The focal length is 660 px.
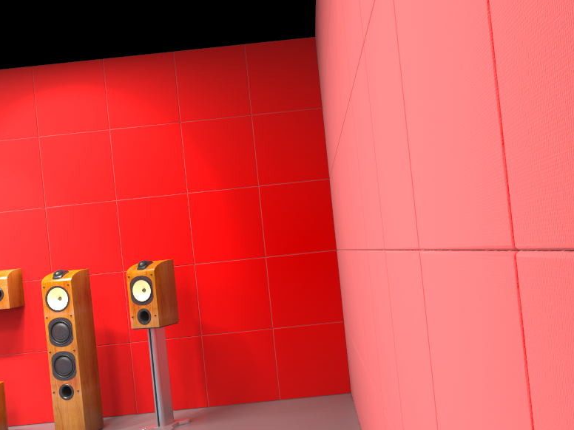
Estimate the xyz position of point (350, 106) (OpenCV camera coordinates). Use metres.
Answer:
(0.21, -0.36, 2.18)

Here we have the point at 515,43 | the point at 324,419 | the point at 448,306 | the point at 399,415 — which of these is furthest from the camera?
the point at 324,419

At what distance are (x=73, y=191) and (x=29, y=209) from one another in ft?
1.10

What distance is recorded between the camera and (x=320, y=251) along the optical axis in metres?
4.56

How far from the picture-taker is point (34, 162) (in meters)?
4.66

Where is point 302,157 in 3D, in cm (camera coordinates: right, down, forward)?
(11, -40, 459)

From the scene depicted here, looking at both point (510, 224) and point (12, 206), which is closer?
point (510, 224)

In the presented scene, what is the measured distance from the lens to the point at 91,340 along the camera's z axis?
13.8 feet

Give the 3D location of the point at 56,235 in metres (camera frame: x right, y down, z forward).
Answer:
(-1.61, 0.14, 4.63)

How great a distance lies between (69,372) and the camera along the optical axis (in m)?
4.04

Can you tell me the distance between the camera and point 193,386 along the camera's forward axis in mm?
4538

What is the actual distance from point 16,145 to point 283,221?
1.95 metres

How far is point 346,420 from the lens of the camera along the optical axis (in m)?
3.81

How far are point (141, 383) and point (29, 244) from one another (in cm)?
125

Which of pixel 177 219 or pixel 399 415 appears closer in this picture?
pixel 399 415

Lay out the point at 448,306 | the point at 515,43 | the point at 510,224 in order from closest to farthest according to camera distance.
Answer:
the point at 515,43 → the point at 510,224 → the point at 448,306

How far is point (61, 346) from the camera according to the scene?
13.3 ft

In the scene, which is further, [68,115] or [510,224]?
[68,115]

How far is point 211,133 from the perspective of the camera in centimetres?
463

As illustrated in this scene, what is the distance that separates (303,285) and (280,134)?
107 cm

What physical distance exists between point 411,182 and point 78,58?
4131mm

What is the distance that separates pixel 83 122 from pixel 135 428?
6.98 ft

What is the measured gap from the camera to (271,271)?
456cm
